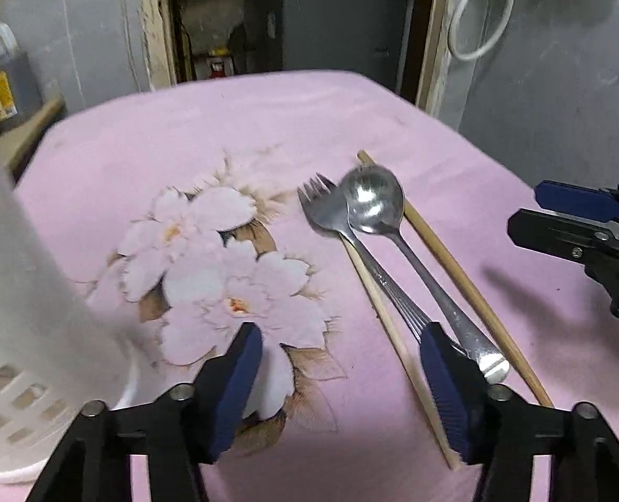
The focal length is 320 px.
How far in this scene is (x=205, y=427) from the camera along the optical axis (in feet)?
0.222

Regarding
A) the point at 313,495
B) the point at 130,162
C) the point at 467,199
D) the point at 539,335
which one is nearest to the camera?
the point at 313,495

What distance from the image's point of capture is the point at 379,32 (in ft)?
3.166

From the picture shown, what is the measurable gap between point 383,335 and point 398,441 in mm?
54

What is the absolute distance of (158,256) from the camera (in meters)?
0.182

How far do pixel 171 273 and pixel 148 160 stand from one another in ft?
0.447

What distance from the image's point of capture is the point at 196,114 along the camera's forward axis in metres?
0.303

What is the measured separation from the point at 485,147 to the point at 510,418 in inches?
37.25

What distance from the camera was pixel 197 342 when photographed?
0.478ft

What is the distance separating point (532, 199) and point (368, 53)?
1.052 metres

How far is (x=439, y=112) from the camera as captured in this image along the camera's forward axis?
2.778 ft

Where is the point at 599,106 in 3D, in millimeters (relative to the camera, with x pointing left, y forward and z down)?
(-603, 419, -307)

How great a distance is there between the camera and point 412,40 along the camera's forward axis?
76.9cm

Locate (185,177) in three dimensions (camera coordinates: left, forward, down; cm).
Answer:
(9.8, 23.6, -5.7)

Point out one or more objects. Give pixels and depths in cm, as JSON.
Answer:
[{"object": "shiny metal spoon", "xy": [379, 207], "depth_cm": 19.3}, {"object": "metal fork", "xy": [331, 211], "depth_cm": 19.9}]

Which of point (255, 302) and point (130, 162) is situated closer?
point (255, 302)

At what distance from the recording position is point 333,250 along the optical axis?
190 millimetres

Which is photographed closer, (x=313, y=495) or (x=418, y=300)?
(x=313, y=495)
